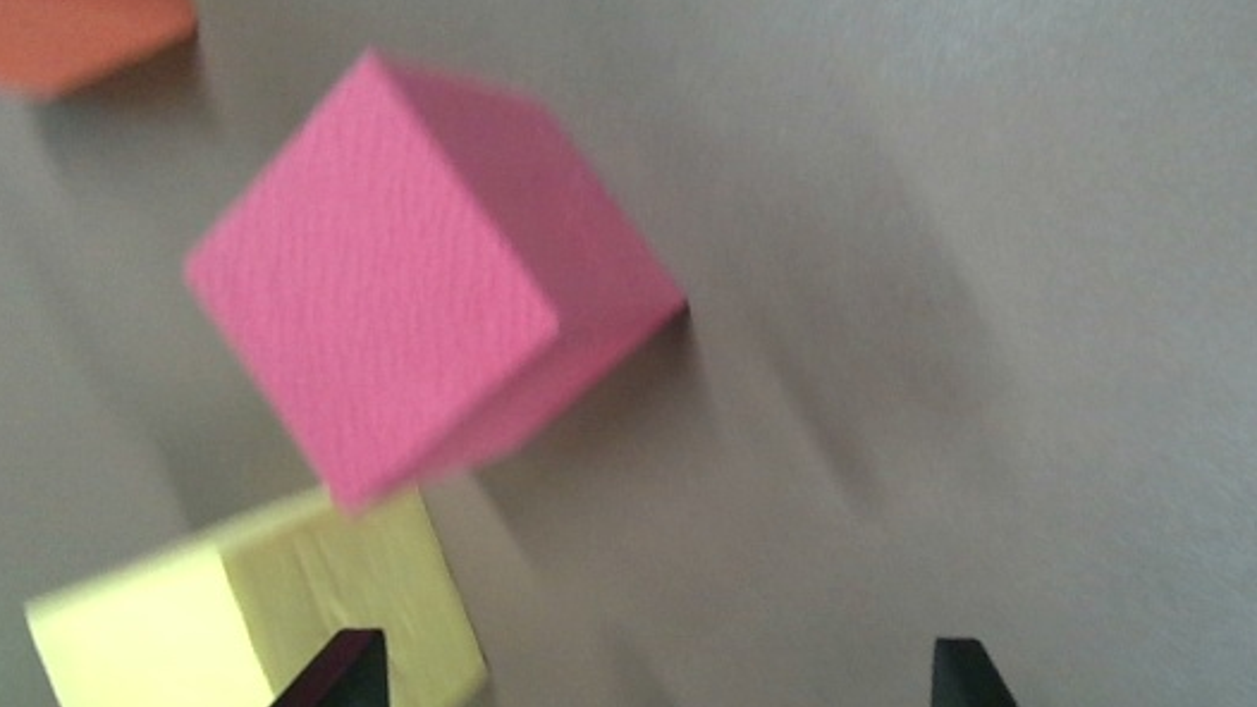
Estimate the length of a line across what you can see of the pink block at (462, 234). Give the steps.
Actual span ≈ 8.1 cm
Edge pixels: (260, 384), (575, 151)
Span in pixels = √((575 - 260)² + (384 - 151)²) = 392 px
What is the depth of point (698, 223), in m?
0.21
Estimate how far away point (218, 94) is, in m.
0.24
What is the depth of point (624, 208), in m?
0.21
